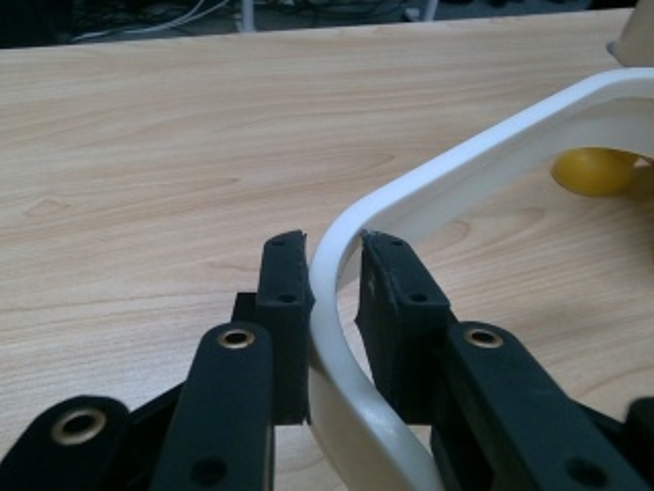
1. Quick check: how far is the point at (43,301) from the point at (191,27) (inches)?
Somewhere around 68.3 in.
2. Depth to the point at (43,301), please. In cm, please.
About 18.8 cm.
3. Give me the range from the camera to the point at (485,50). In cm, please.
Close to 38.9 cm.
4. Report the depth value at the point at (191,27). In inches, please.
The camera is 64.8 in from the point at (191,27).
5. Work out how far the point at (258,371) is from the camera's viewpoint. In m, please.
Depth: 0.062 m.
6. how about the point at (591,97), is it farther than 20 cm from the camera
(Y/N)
N
